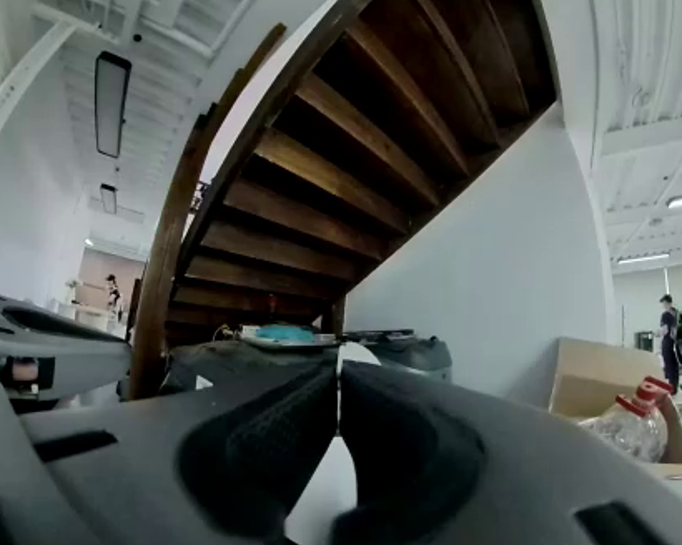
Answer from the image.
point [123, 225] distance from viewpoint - 367 centimetres.
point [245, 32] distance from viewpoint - 78 centimetres.
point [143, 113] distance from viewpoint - 149 centimetres.
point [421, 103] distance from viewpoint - 94 centimetres.
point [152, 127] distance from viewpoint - 166 centimetres.
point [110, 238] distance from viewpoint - 371 centimetres.
